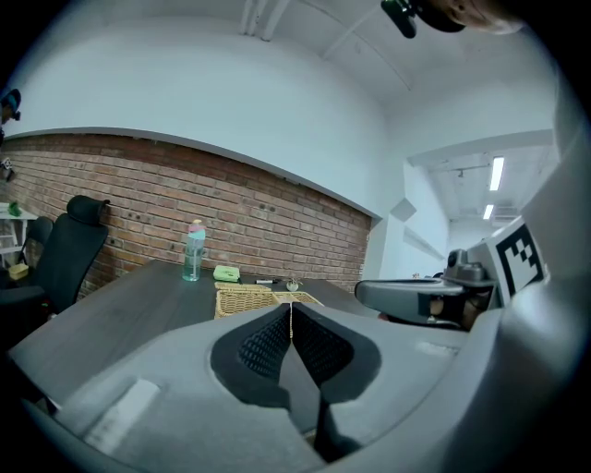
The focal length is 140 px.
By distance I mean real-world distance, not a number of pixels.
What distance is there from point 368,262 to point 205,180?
154.5cm

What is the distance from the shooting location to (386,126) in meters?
1.40

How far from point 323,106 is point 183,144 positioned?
3.571 ft

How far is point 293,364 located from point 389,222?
142.8 cm

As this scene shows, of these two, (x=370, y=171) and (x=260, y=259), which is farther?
(x=370, y=171)

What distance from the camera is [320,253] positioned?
110.3cm

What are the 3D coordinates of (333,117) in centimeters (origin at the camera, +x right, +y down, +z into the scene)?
(33.4, -99.9, 95.7)

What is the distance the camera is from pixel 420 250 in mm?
2125

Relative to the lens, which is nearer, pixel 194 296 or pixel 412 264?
pixel 194 296

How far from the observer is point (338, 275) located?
47.40 inches

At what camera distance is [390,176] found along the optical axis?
1.24 metres

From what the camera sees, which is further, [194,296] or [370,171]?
[370,171]

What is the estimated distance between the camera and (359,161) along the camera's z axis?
3.598ft

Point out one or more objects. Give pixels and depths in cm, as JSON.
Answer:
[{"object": "box", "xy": [251, 300], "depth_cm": 40.5}]

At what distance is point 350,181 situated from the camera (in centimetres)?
104.1

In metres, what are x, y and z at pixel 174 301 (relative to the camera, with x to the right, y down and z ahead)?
(-0.389, 0.216, 0.340)

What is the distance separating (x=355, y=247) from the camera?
128.5 cm

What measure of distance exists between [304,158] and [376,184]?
827 millimetres
